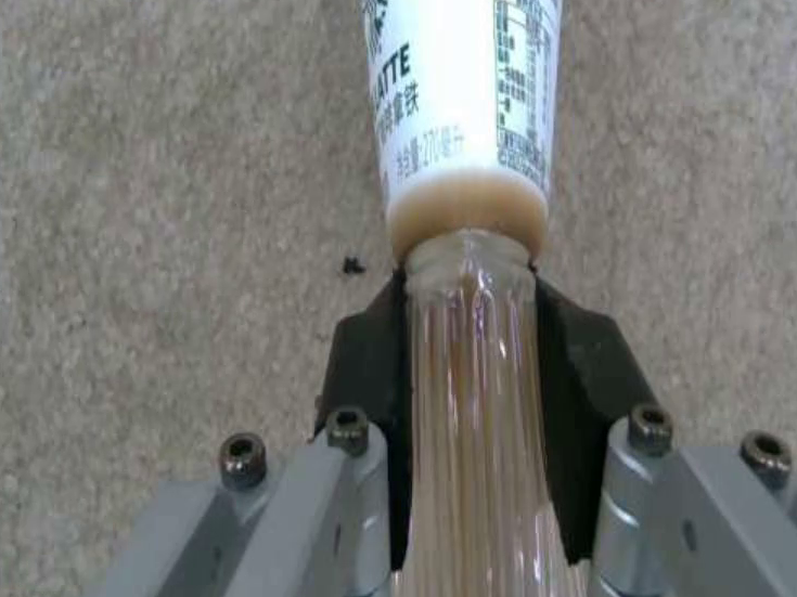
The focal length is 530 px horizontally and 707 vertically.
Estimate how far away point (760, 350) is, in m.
0.166
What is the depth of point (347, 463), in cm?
7.8
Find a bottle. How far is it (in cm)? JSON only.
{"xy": [462, 90], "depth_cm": 11.4}
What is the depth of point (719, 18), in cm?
17.7
